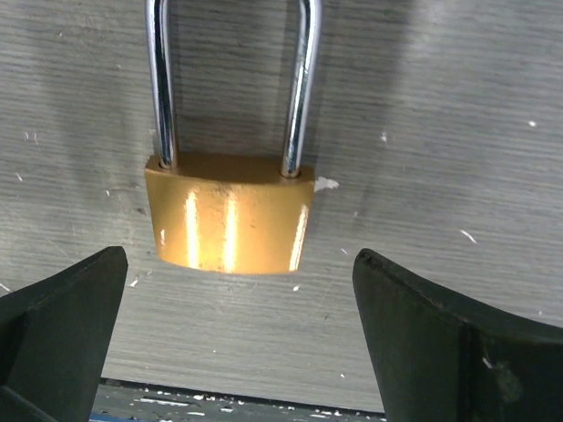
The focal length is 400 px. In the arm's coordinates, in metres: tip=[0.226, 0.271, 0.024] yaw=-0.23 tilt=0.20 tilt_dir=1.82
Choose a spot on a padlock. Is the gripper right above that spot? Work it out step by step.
Padlock: at (230, 202)
Spot straight below the gripper: (235, 255)
Offset right in the picture ≈ -0.002 m
Offset up in the picture ≈ 0.024 m
Picture right, in the arm's axes = (cos(yaw), sin(yaw)) = (cos(-0.23), sin(-0.23)) = (0.974, -0.228)
Picture up, in the arm's axes = (-sin(yaw), cos(yaw)) = (0.228, 0.974)
Move = offset right × picture right + offset up × picture up = -0.002 × (0.974, -0.228) + 0.024 × (0.228, 0.974) = (0.004, 0.024) m
Goal = tip + move = (0.226, 0.271) + (0.004, 0.024) = (0.230, 0.295) m
Distance to move = √(0.004² + 0.024²) = 0.024 m
Lined up (within 0.02 m)? 0.024 ≥ 0.02, so no
